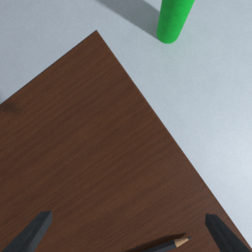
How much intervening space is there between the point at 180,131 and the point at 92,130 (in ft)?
2.308

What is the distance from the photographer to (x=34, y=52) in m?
0.911

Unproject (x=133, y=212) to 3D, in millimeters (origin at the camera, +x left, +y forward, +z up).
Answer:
(-7, 222, -90)

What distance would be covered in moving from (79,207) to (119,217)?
4.3 centimetres

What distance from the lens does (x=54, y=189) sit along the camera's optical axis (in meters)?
0.227

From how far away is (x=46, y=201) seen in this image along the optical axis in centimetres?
22.8

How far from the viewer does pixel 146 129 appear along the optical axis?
0.718 ft

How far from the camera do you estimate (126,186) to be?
22.2 cm

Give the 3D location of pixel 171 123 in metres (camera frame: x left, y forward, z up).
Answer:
(-0.184, 0.880, 0.008)

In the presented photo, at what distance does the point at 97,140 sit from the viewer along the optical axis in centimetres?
22.3

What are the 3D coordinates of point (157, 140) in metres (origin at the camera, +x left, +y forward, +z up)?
(-0.031, 0.219, -0.015)

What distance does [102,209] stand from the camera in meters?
0.224

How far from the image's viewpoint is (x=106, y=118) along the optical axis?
0.727 feet

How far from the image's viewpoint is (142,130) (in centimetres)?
21.9
